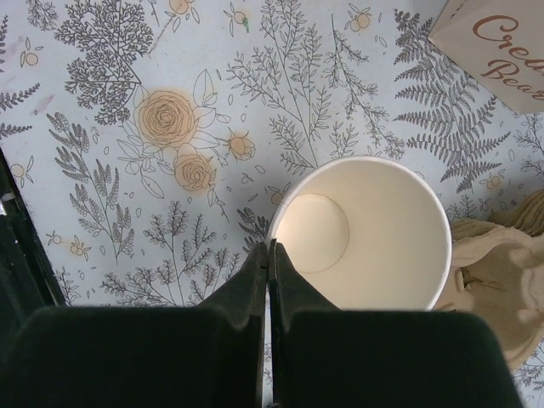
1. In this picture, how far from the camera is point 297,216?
approx. 20.9 cm
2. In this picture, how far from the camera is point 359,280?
approx. 18.8 cm
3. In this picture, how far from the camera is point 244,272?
approx. 10.7 cm
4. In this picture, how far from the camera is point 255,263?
approx. 11.4 cm
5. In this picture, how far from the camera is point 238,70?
approx. 23.9 cm
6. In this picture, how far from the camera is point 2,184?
approx. 22.2 cm
